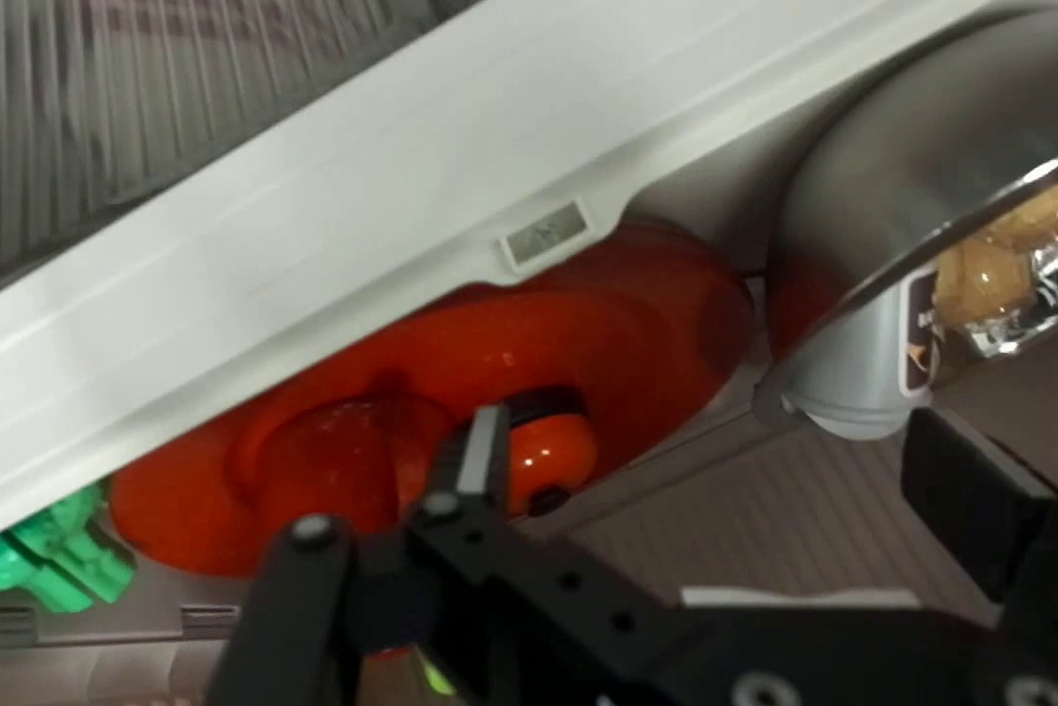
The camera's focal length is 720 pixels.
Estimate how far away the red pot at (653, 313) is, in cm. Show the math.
True span ≈ 24.3 cm
Opposite edges: (175, 568), (739, 279)
Span in the image = √((739 − 175)² + (568 − 279)²) = 634 px
Distance = focal length × true span / span in the image = 720 × 24.3 / 634 = 27.6 cm
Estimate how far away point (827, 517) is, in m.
0.405
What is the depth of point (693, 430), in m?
0.405
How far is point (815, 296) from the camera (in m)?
0.208
